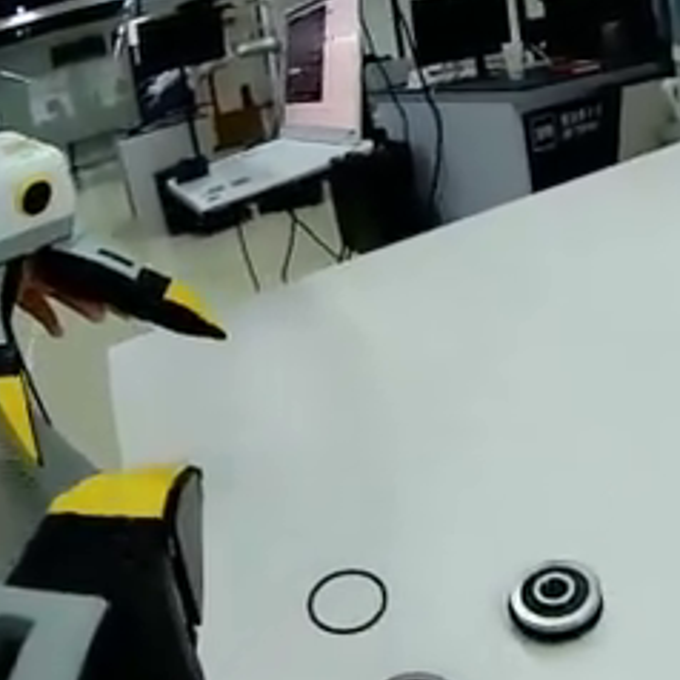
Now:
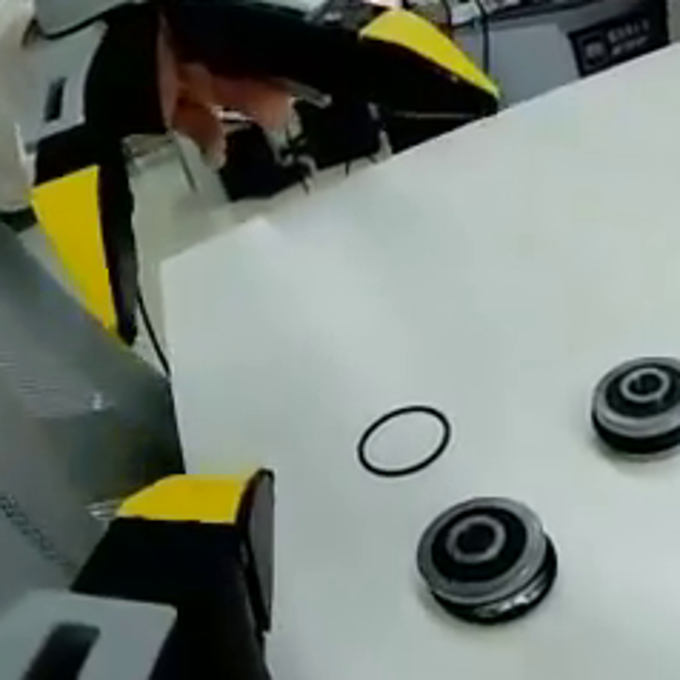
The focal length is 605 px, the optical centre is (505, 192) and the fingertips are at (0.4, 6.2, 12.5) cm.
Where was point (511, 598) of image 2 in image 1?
out of view
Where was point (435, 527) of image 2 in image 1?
out of view
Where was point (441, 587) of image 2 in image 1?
out of view
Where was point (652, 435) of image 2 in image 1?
[559, 631]
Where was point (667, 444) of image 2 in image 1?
[571, 637]
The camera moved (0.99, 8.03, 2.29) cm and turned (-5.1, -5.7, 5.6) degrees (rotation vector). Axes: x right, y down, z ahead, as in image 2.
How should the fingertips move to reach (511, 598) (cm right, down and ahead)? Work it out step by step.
Same point in image 1: out of view, so can't triangulate
Estimated depth ≈ 15.1 cm
Right of the camera ≈ 0.2 cm
Down from the camera ≈ 12.1 cm
From the fingertips = (right, down, depth) - fingertips = (0.2, 12.1, 15.1) - (0.4, 6.2, 12.5) = (-0.2, 5.9, 2.6) cm
Is that point where the fingertips would close? no
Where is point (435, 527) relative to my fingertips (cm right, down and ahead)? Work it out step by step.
Same point in image 1: out of view, so can't triangulate
Estimated depth ≈ 17.7 cm
Right of the camera ≈ -2.3 cm
Down from the camera ≈ 11.0 cm
From the fingertips = (right, down, depth) - fingertips = (-2.3, 11.0, 17.7) - (0.4, 6.2, 12.5) = (-2.7, 4.8, 5.2) cm
Is that point where the fingertips would close? no
